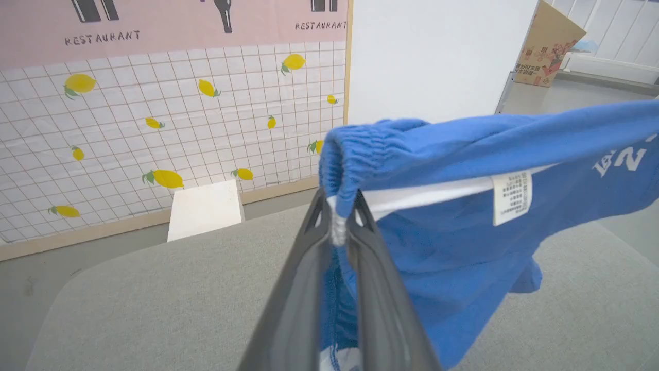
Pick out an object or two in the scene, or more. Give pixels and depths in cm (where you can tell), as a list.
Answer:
- cardboard box [548, 49]: 212.2 cm
- white block [205, 209]: 86.5 cm
- gathered waistband [361, 147]

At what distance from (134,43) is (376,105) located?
98.2 centimetres

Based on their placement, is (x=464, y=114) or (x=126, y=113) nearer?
(x=126, y=113)

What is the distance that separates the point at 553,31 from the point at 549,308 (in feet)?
8.752

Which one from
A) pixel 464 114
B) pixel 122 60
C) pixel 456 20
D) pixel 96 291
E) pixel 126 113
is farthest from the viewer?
pixel 464 114

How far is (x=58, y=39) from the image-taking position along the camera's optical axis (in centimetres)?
58.1

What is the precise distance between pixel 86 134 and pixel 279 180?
639 mm

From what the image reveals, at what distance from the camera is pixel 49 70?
606 millimetres

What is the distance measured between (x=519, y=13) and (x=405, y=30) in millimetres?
720

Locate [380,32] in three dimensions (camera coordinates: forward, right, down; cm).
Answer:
(107.1, 22.8, -61.4)

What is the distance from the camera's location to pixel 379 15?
3.363 ft

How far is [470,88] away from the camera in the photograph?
145.4cm

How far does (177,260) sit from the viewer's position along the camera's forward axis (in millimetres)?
454

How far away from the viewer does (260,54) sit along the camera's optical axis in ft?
2.550

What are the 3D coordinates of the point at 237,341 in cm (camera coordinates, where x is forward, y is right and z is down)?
(34.3, -12.5, 22.9)

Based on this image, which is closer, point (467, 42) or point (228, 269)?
point (228, 269)

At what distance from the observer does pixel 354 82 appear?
1.150 metres

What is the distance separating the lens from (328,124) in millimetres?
1005
